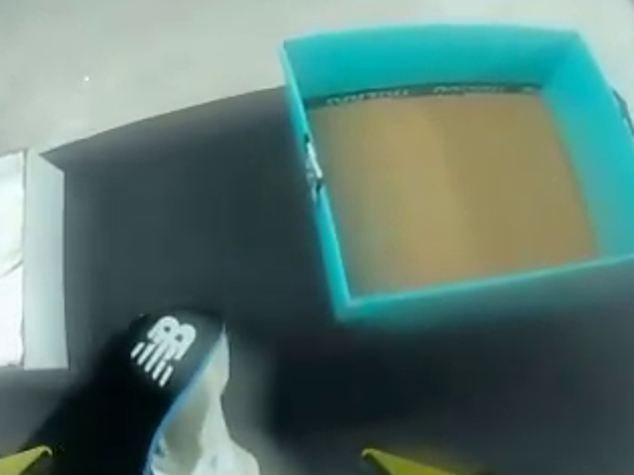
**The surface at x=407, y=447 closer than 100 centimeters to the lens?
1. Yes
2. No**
1. Yes

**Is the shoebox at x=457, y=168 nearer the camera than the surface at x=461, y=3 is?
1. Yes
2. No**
1. Yes

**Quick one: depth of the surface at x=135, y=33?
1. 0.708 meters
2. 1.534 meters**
2. 1.534 meters

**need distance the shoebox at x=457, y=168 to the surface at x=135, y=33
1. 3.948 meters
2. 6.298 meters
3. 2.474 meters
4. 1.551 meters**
4. 1.551 meters

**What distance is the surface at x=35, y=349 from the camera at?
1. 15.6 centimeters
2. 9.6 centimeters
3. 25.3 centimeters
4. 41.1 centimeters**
4. 41.1 centimeters

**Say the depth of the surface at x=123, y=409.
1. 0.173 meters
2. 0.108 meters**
1. 0.173 meters

